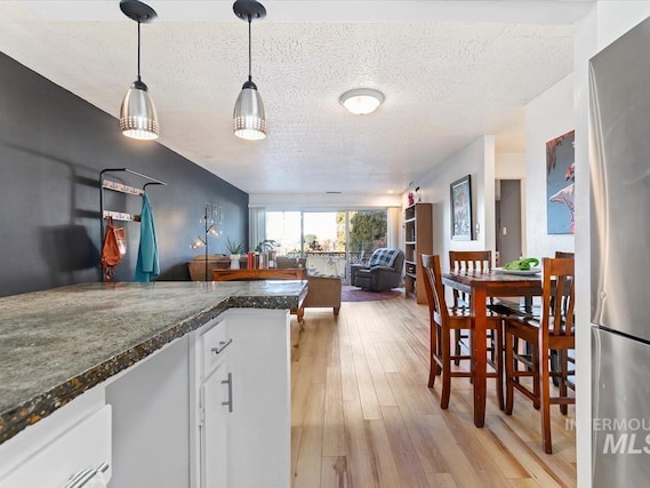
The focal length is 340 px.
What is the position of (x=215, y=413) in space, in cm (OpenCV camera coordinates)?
(-39, 60, 122)

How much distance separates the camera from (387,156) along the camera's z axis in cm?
474

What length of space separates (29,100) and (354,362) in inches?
122

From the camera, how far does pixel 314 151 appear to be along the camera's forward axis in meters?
4.49

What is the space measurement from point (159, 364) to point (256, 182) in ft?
20.0

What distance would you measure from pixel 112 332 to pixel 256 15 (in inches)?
51.8

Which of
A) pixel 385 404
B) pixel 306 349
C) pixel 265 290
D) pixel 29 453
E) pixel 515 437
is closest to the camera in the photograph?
pixel 29 453

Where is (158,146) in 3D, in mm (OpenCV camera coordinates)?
(-1967, -1151, 4098)

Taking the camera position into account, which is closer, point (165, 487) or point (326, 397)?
point (165, 487)

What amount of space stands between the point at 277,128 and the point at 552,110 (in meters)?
2.52

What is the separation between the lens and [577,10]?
1.29m

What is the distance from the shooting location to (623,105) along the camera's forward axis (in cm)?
97

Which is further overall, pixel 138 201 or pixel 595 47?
pixel 138 201

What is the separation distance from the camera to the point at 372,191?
26.4ft

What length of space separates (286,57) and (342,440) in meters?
2.35

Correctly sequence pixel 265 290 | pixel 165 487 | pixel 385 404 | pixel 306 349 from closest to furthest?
1. pixel 165 487
2. pixel 265 290
3. pixel 385 404
4. pixel 306 349

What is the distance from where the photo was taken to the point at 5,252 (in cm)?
214

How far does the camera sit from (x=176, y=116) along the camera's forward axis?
3.26 m

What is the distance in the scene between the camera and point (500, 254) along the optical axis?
5.46 metres

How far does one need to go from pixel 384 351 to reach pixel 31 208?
3.03 m

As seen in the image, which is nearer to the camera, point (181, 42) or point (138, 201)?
point (181, 42)

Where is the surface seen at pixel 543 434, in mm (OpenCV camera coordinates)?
(1156, 1009, 1730)

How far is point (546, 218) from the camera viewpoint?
275 cm
